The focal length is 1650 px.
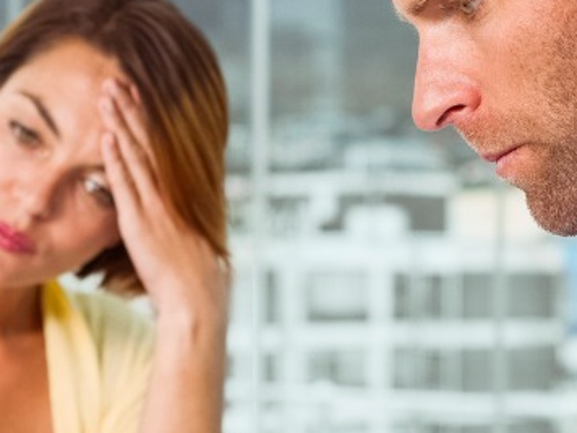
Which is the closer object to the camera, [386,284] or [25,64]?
[25,64]

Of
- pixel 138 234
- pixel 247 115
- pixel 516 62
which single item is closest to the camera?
pixel 516 62

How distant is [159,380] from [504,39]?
70 centimetres

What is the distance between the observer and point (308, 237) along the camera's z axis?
3.41m

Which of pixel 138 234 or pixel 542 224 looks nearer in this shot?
pixel 542 224

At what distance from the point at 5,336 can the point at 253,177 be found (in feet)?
5.37

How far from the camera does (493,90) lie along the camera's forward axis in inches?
36.6

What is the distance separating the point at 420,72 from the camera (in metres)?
0.97

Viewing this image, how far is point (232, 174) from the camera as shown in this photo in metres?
3.29

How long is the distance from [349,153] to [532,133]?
260 centimetres

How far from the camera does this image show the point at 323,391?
11.3 feet

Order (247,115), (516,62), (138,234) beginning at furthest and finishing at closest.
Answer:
(247,115) > (138,234) > (516,62)

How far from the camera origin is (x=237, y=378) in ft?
10.7

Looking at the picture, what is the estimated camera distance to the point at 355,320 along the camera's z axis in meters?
3.48

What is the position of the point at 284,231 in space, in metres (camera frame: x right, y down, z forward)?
(-0.01, 0.03, 3.34)

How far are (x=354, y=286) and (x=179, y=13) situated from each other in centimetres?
193

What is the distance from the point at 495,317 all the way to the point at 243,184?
68 cm

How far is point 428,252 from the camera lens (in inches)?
140

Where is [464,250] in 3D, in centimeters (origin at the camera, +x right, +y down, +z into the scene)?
(37, 7, 355)

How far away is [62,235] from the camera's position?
5.08ft

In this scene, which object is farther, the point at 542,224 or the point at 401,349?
the point at 401,349

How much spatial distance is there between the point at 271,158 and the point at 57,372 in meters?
1.87

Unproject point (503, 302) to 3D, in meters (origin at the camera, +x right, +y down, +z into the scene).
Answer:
(0.46, 0.18, 3.59)
